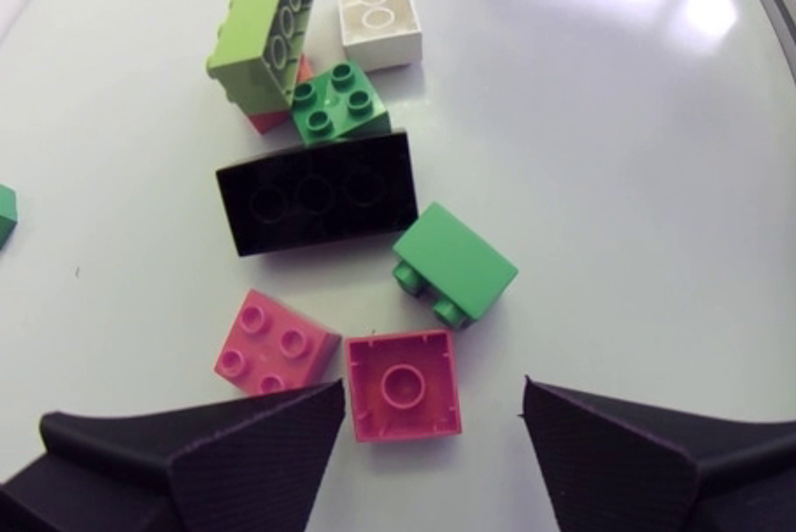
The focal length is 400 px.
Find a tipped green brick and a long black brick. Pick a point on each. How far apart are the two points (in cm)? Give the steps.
Tipped green brick: at (453, 264), depth ≈ 10.9 cm
Long black brick: at (318, 190), depth ≈ 12.0 cm
Gap in the image plane ≈ 4.8 cm
Depth gap = 12.0 - 10.9 = 1.1 cm
Straight-line distance = sqrt(gap in the image plane^2 + depth gap^2) = sqrt(4.8^2 + 1.1^2) = 4.9 cm
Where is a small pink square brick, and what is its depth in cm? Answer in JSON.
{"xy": [402, 381], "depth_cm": 11.6}
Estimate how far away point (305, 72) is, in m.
0.134
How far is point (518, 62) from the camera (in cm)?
15.6
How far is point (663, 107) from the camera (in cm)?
15.2
